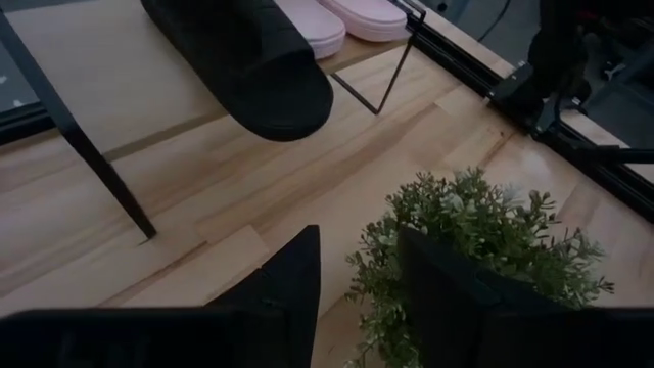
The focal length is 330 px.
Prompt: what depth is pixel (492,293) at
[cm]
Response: The depth is 6.2 centimeters.

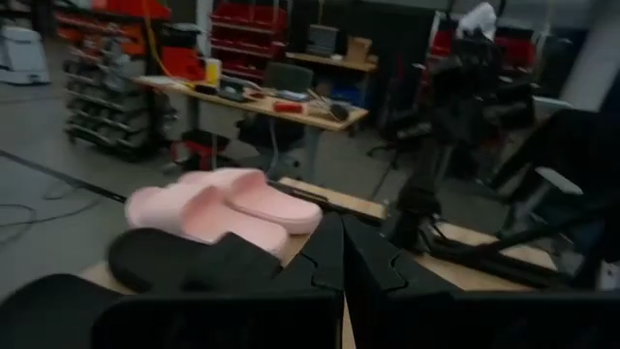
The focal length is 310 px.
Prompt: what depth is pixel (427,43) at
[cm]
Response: The depth is 448.6 centimeters.

